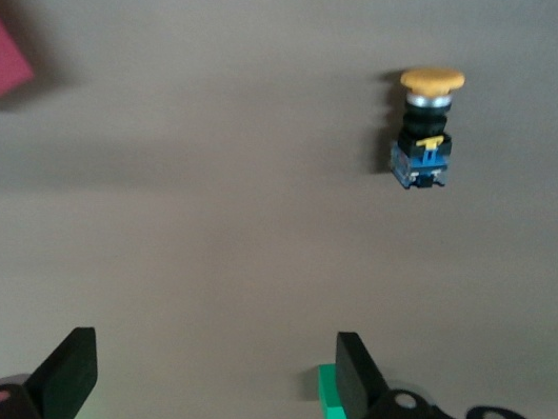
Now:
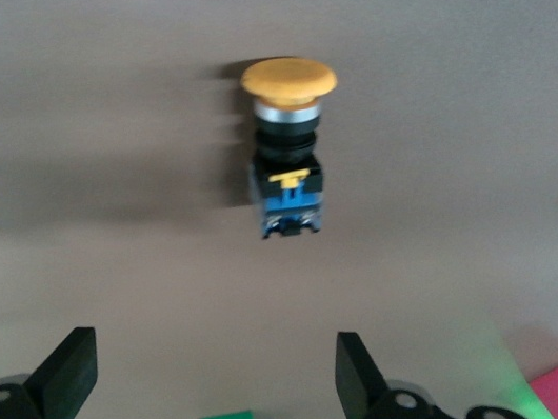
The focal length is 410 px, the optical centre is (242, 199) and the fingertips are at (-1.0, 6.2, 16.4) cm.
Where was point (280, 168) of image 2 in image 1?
[423, 137]
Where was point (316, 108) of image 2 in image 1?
[449, 98]
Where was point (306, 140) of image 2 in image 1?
[441, 119]
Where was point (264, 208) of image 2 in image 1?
[408, 167]
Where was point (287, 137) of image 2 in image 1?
[429, 116]
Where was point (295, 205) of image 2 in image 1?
[430, 165]
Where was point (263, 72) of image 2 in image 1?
[415, 72]
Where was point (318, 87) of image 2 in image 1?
[454, 82]
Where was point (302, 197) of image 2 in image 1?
[435, 159]
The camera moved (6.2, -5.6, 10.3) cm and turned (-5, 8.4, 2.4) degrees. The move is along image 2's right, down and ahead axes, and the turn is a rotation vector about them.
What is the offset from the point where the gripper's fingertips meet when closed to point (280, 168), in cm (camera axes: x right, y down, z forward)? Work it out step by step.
Same point in image 1: (423, 137)
Lens distortion: small
Corrected for the turn = (423, 137) rotated by (5, -8.4, -2.4) degrees = (354, 98)
Shift in x = 354 - 280 = 74 px
Pixels from centre = 354 - 242 = 112 px
Depth = (focal length * move right - pixels from centre * move ahead) / shift = (410 * 6.2 - 112 * 10.3) / 74 = (2542 - 1153.6) / 74 = 1388.4 / 74 = 18.8 cm
Right of the camera = (x - centre x) * depth / focal length = (280 - 242) * 18.8 / 410 = 1.7 cm
Down from the camera = (y - centre y) * depth / focal length = (168 - 199) * 18.8 / 410 = -1.4 cm
Offset = (right, down, depth) - fingertips = (1.7, -1.4, 18.8) - (-1.0, 6.2, 16.4) = (2.7, -7.6, 2.4) cm
Would closing now pinch that exact spot? no
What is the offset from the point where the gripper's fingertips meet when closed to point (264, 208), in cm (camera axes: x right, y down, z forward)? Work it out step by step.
Same point in image 1: (408, 167)
Lens distortion: small
Corrected for the turn = (408, 167) rotated by (5, -8.4, -2.4) degrees = (341, 127)
Shift in y = 127 - 208 = -81 px
Pixels from centre = 127 - 199 = -72 px
Depth = (focal length * move down - pixels from centre * move ahead) / shift = (410 * (-5.6) - (-72) * 10.3) / (-81) = (-2296 - (-741.6)) / (-81) = -1554.4 / (-81) = 19.2 cm
Right of the camera = (x - centre x) * depth / focal length = (264 - 242) * 19.2 / 410 = 1.0 cm
Down from the camera = (y - centre y) * depth / focal length = (208 - 199) * 19.2 / 410 = 0.4 cm
Offset = (right, down, depth) - fingertips = (1.0, 0.4, 19.2) - (-1.0, 6.2, 16.4) = (2.0, -5.8, 2.8) cm
Would closing now pinch that exact spot? no
